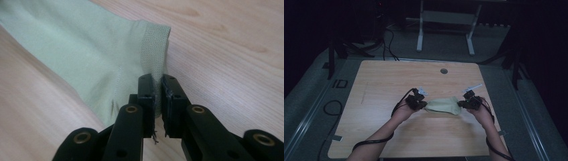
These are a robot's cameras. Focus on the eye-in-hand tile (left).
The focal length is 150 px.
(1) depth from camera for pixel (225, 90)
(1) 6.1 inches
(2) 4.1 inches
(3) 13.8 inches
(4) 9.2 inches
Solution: (1)
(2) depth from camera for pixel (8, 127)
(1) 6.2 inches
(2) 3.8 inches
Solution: (1)
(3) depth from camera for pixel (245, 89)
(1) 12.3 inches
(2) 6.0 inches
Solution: (2)
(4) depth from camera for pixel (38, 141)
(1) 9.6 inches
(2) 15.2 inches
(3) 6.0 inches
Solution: (3)
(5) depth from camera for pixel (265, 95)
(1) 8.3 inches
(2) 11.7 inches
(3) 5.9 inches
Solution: (3)
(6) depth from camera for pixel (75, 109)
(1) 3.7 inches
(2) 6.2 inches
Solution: (2)
